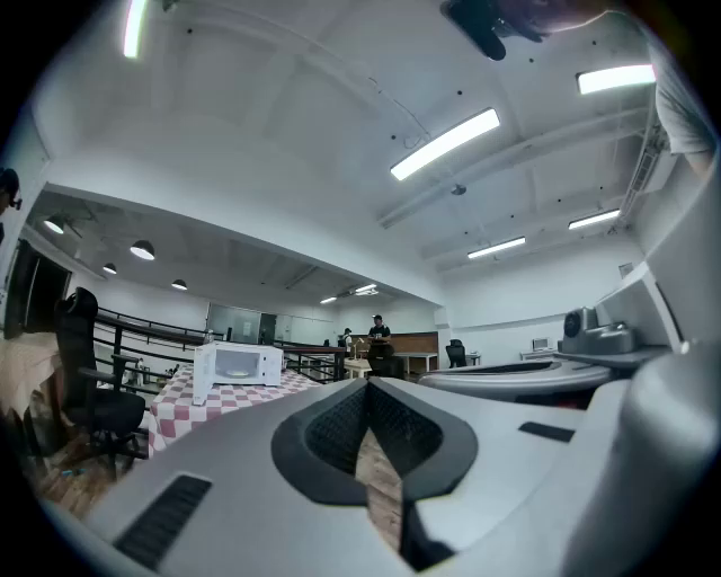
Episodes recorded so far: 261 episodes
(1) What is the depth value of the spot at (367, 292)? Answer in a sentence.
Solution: The camera sees the spot at (367, 292) at a depth of 5.72 m.
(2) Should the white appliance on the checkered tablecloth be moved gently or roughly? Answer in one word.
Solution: Gently
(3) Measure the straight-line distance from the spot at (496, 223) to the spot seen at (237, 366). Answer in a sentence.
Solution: The spot at (496, 223) and the spot seen at (237, 366) are 4.79 m apart.
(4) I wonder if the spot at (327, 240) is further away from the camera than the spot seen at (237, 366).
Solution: yes
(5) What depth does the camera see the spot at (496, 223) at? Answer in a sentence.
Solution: The spot at (496, 223) has a depth from the camera of 3.02 m.
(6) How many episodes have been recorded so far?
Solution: So far, 261 episodes have been recorded.
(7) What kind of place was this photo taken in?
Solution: A large indoor workspace
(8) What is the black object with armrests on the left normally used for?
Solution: It is a chair, normally used for sitting on.
